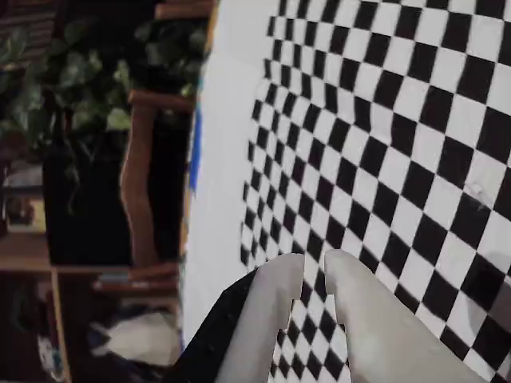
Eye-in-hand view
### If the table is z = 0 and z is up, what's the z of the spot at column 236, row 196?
0.0 cm

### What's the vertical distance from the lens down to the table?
13.9 cm

